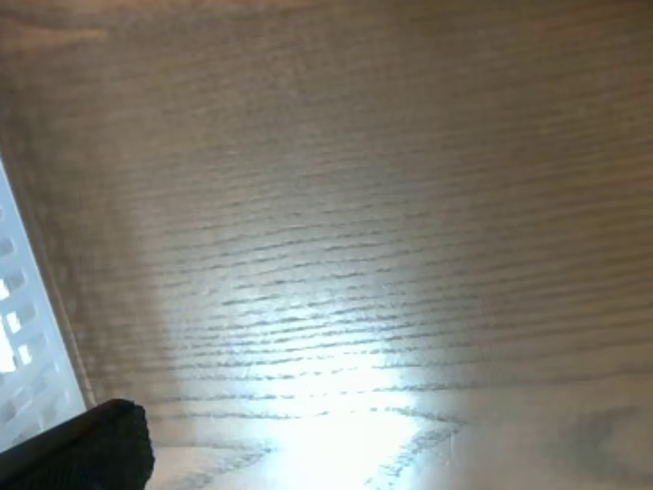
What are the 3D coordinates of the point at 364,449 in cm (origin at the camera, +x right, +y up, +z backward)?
(1.8, -9.3, -26.3)

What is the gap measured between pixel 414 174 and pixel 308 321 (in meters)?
0.076

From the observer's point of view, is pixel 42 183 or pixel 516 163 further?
pixel 42 183

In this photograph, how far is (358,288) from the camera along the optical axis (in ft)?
0.791

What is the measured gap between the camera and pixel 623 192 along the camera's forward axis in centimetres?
21.3

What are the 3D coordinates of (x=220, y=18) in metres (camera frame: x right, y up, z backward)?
(-0.038, 0.083, -0.219)

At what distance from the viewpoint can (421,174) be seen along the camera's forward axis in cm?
22.4

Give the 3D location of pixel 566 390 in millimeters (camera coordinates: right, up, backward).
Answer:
(104, -64, -240)

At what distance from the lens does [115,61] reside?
0.230m

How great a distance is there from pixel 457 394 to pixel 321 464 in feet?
0.234

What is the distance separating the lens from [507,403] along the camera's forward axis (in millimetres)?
246

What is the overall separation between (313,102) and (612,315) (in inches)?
5.86

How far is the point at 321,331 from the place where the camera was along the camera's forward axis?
24.9cm

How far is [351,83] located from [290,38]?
0.089 ft

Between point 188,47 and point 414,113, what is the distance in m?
0.087

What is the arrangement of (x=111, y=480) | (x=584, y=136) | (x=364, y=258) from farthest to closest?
(x=364, y=258), (x=584, y=136), (x=111, y=480)

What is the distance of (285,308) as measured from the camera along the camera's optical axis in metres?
0.249

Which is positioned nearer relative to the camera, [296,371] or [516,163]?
[516,163]

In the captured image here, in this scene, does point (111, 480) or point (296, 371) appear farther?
point (296, 371)

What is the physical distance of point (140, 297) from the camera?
0.257 m

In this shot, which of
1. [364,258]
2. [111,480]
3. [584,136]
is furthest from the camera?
[364,258]

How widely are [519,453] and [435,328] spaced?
7.3cm

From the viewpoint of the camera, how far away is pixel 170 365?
265 millimetres
